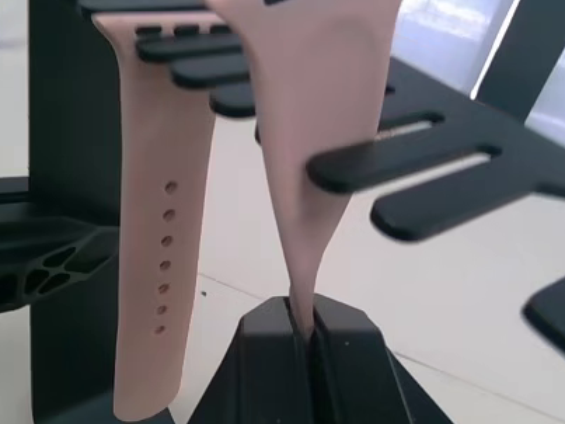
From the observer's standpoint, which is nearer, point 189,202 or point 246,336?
point 246,336

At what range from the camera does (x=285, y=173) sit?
6.9 centimetres

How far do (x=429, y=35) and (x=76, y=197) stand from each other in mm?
676

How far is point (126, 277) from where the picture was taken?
13.0 centimetres

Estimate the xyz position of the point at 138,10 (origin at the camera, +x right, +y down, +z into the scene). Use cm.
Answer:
(-2.4, -3.4, 9.4)

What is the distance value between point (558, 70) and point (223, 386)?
73.1 centimetres

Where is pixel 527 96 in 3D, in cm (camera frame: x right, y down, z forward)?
(29.5, -13.9, 70.3)

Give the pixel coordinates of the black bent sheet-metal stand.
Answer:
(91, 103)

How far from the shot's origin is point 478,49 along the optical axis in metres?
0.72

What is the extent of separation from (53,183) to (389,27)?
0.09 metres

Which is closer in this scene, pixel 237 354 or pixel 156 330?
pixel 237 354

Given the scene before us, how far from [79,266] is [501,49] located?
2.195 ft

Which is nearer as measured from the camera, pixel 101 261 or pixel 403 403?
pixel 403 403

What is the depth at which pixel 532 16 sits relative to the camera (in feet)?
2.19

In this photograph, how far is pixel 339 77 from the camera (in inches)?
2.70

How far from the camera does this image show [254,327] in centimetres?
7.6

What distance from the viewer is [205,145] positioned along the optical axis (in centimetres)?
12.0

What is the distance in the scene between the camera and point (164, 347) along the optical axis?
0.494 ft
